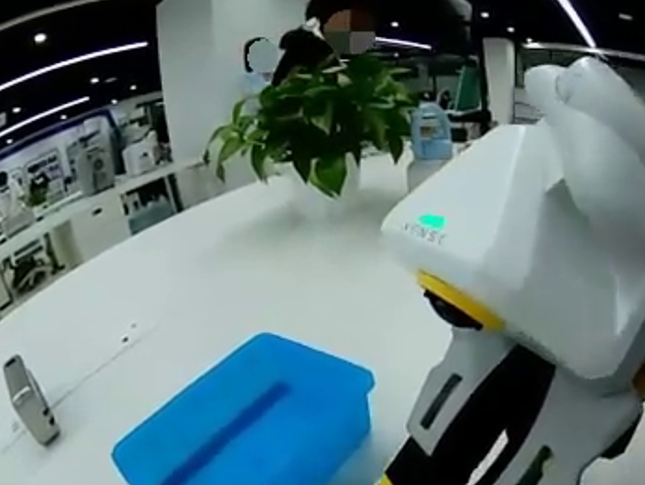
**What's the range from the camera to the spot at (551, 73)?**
Maybe 0.078 metres.

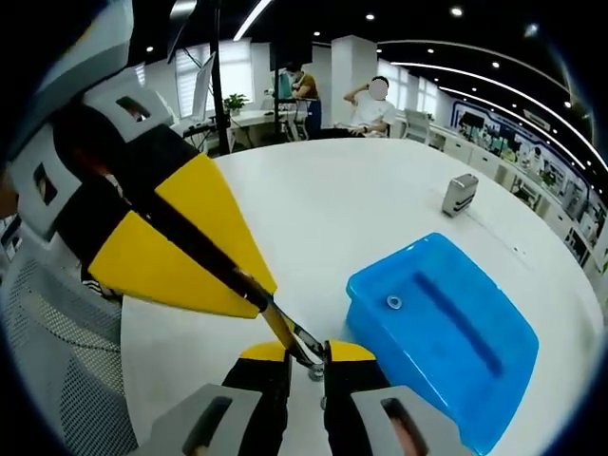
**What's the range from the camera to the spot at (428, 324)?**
Maybe 0.147 metres.

